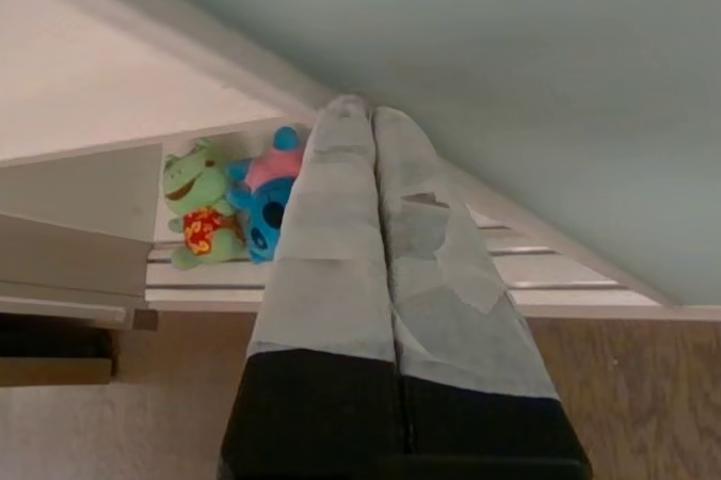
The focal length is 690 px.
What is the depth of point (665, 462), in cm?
77.3
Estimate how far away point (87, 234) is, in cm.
104.8
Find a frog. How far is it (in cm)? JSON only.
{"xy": [197, 169], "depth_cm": 102.1}
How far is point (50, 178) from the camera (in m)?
0.975
